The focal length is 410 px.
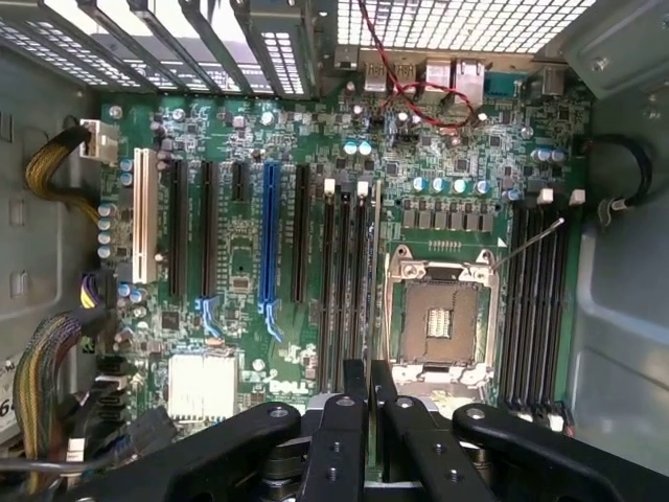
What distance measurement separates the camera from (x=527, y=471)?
0.09 meters

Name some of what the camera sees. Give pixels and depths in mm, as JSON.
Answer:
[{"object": "ram", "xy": [375, 261], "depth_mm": 272}]

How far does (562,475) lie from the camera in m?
0.08

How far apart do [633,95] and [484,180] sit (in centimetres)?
9.0

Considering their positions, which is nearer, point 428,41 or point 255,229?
point 428,41

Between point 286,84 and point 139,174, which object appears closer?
point 286,84

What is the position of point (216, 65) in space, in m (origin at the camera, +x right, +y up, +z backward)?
(-0.062, 0.102, -0.218)

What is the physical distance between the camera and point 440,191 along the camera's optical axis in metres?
0.27

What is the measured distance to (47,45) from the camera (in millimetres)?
197

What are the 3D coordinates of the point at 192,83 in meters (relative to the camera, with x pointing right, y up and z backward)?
(-0.086, 0.105, -0.248)

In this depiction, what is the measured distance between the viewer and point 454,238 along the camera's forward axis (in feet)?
0.90

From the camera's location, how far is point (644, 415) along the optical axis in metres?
0.21

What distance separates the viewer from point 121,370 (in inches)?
10.90

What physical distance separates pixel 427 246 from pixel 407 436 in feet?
0.64

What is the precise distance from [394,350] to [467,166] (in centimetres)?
13.2

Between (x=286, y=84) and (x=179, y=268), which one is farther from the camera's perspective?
(x=179, y=268)

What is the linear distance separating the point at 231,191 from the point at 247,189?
0.46 inches

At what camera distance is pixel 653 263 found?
214mm
